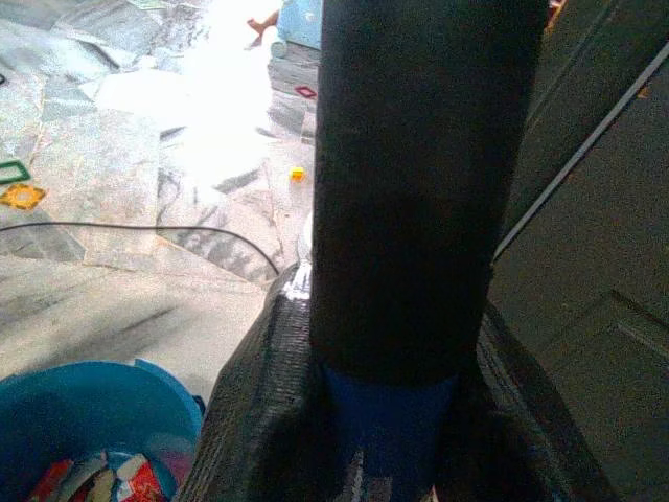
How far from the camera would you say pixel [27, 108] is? Around 112.9 cm.
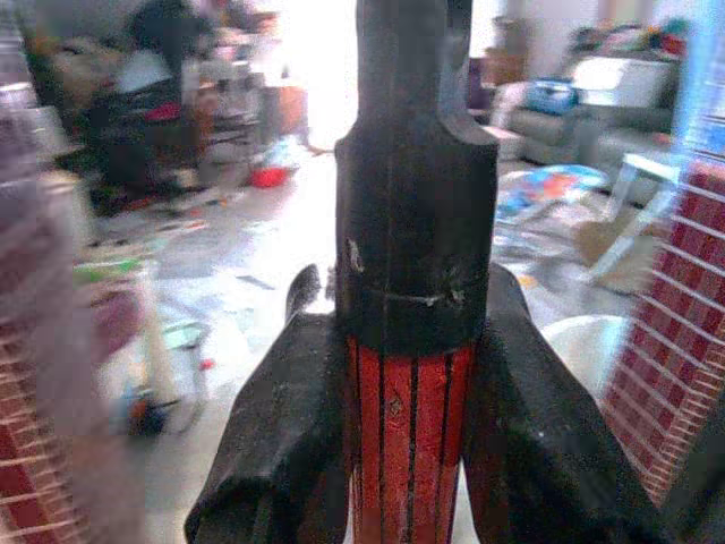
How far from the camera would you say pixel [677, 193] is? Around 68.9 cm.
